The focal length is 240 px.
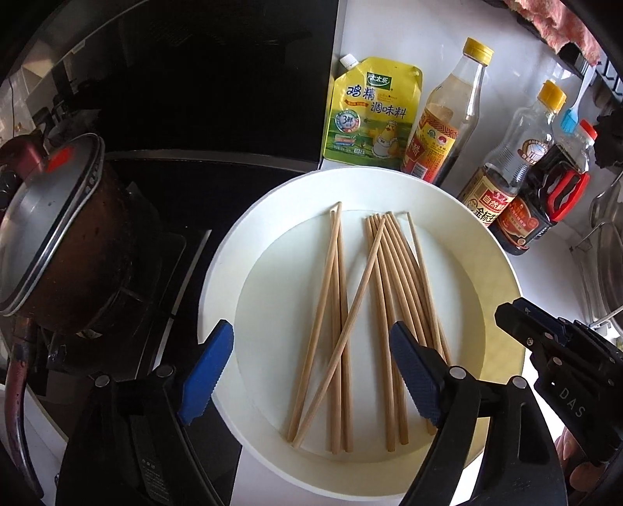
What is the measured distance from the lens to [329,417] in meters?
0.16

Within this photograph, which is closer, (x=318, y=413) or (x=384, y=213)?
(x=318, y=413)

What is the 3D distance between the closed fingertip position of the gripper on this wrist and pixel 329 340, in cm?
7.6

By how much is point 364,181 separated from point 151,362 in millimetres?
291

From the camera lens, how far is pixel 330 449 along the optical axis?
0.15 m

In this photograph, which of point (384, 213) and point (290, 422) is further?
point (384, 213)

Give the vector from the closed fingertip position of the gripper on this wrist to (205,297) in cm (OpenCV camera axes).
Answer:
(-7.1, -1.0, 1.7)

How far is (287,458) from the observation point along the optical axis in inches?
4.76

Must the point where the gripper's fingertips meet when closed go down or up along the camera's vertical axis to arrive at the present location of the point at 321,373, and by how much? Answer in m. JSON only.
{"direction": "down", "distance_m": 0.059}

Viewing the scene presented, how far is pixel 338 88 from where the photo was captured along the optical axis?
0.27m

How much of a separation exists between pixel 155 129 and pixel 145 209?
0.20m

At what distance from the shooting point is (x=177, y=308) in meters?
0.22

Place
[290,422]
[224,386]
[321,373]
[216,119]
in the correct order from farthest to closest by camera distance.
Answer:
[216,119]
[321,373]
[290,422]
[224,386]

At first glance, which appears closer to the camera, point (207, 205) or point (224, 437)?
point (224, 437)

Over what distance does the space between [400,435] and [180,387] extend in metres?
0.19

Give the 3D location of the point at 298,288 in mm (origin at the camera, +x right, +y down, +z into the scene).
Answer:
(-12, 26, 217)

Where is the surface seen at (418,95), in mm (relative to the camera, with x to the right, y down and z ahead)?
(150, -233, 253)

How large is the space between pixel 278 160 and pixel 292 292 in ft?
0.69

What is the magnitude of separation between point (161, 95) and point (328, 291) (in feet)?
1.21

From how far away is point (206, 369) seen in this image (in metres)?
0.08

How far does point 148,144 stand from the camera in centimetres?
32.8

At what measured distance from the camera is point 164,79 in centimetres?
22.0

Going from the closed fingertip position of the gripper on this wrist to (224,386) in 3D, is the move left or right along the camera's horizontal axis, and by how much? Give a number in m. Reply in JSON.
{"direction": "left", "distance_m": 0.058}

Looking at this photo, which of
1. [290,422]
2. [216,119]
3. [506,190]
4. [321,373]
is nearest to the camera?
[290,422]

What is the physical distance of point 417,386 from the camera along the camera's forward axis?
0.250 feet

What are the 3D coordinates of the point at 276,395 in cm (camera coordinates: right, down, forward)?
(-2.8, 11.0, 17.0)

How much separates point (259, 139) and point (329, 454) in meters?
0.38
